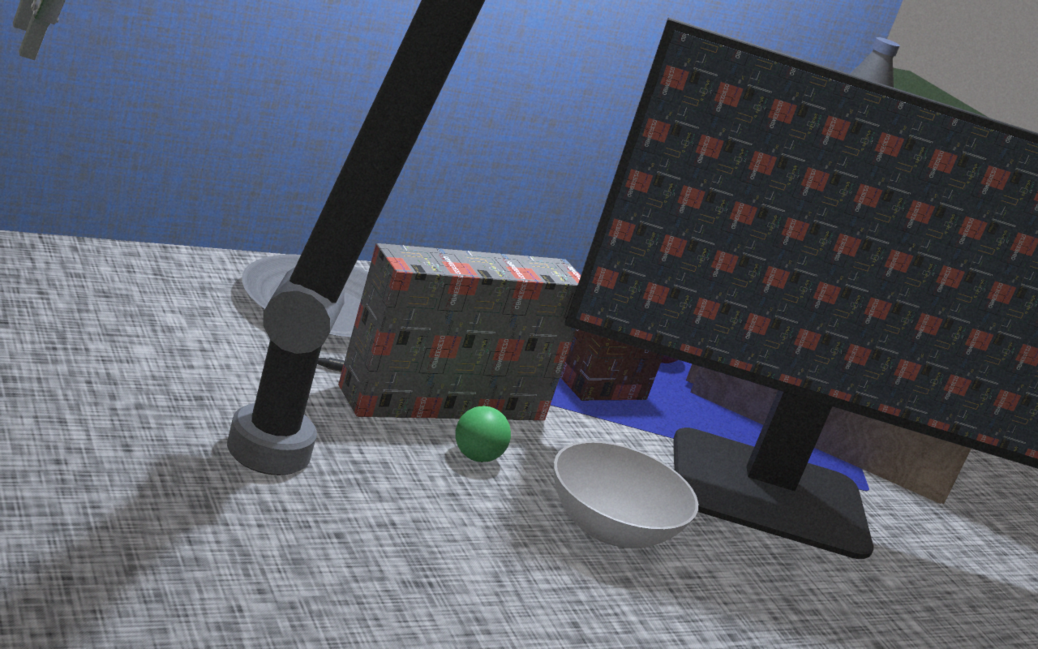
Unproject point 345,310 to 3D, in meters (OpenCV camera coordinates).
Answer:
(-0.203, -0.017, 1.669)

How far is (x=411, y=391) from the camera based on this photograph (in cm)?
147.9

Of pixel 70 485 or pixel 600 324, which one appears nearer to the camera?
pixel 70 485

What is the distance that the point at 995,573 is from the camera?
5.125 ft

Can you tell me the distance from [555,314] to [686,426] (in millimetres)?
257

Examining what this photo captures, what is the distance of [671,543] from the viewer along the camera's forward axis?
4.679 ft

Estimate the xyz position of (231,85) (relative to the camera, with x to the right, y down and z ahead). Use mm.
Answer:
(-385, -319, 1913)

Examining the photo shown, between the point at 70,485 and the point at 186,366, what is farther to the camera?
the point at 186,366

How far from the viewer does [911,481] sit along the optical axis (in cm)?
167.8

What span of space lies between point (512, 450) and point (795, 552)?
12.29 inches

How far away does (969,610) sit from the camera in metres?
1.477

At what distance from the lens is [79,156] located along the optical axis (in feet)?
6.164

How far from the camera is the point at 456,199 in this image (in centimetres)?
214.3

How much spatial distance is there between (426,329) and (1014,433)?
0.631 meters

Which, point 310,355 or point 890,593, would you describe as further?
point 890,593

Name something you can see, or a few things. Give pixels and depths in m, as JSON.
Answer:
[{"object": "bowl", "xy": [622, 494], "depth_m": 1.460}, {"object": "ball", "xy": [482, 434], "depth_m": 1.425}]

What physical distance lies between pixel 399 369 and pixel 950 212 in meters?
0.575

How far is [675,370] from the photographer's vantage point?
1793mm
